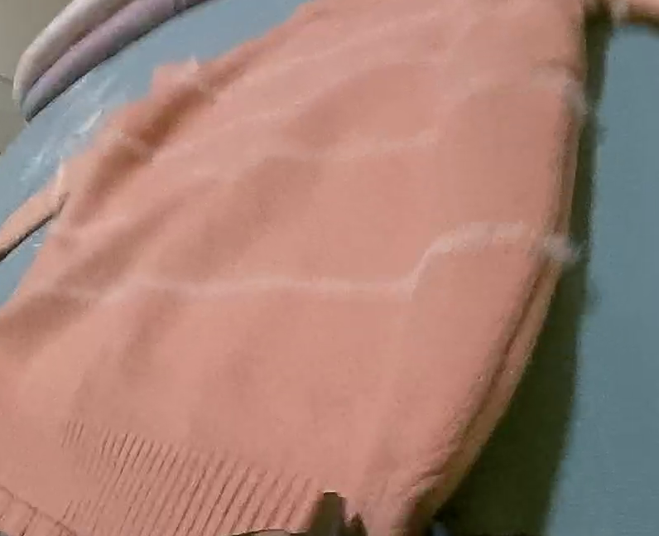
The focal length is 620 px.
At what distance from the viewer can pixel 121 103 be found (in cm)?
82.7

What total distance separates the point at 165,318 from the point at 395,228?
0.125 meters

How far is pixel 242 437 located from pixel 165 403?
0.063m

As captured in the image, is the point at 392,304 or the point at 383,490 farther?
the point at 392,304

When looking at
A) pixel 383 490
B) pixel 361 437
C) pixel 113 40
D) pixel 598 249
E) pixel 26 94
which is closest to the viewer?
pixel 383 490

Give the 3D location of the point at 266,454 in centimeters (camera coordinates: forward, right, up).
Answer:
(18.7, -2.1, -5.8)

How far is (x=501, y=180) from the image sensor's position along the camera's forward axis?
8.36 inches

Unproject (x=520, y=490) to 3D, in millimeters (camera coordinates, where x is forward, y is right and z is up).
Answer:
(155, 52, -60)

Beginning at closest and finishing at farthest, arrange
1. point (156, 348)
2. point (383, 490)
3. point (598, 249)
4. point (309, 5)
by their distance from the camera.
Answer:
point (383, 490) < point (598, 249) < point (156, 348) < point (309, 5)

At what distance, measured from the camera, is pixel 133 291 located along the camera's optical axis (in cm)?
33.9

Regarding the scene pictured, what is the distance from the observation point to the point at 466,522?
15.6 cm

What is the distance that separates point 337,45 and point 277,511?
0.397m

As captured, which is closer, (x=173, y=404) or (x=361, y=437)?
(x=361, y=437)

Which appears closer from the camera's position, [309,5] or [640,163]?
[640,163]

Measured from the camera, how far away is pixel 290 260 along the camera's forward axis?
28.2cm

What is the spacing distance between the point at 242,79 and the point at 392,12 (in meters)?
0.154

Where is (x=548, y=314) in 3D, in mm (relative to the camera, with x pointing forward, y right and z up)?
(192, 71, -14)

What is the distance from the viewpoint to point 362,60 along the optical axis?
41.6 cm

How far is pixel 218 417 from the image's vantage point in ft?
0.724

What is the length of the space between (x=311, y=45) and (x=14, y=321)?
326mm

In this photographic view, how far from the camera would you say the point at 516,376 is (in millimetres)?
153

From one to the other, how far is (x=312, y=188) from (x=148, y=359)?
11.9 centimetres

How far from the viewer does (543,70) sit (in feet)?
0.843
